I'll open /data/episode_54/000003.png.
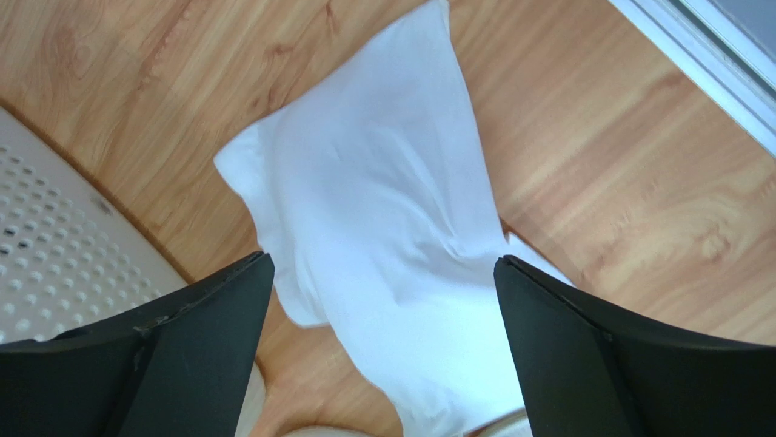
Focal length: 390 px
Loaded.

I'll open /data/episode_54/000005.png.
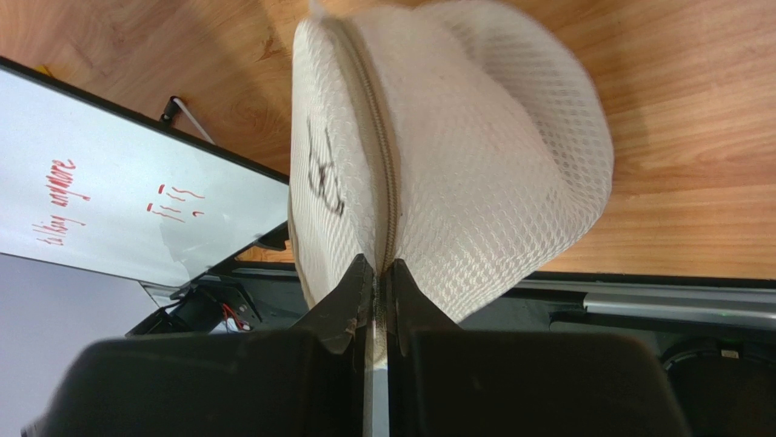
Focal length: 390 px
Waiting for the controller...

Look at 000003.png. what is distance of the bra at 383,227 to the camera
That's 24.9 cm.
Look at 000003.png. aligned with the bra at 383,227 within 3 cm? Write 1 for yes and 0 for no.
0
